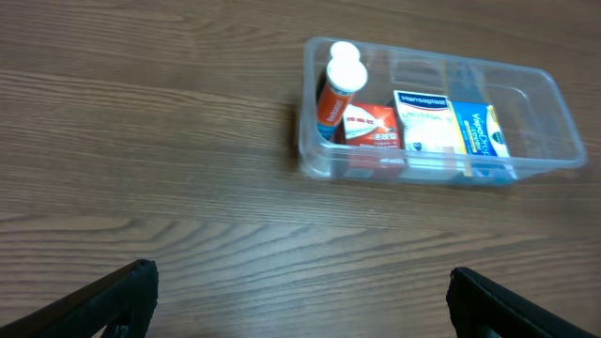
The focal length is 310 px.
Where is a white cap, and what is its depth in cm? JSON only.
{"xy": [341, 48], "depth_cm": 29.5}
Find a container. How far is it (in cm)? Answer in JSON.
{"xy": [514, 87], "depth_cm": 39.5}
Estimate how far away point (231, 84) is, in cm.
38.8
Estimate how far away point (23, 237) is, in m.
0.277
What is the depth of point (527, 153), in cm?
39.0
